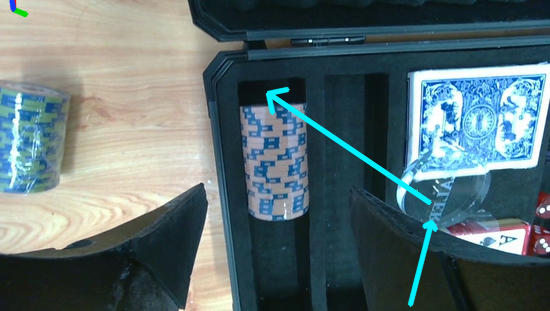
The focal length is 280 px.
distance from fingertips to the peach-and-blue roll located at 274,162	1.7 centimeters
